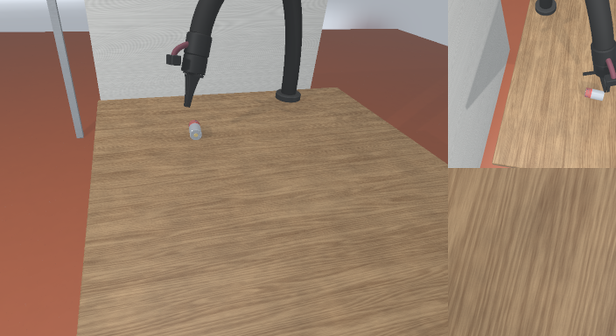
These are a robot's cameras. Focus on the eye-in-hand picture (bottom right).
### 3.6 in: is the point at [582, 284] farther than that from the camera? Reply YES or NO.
YES

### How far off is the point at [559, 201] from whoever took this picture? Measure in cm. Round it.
That's 22 cm.

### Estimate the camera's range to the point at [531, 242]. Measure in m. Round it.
It's about 0.22 m away.

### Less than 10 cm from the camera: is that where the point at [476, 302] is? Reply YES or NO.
NO

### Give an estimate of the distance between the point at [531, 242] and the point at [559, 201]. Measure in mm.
Somewhere around 35 mm.

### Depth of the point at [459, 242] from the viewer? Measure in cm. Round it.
Its depth is about 24 cm.

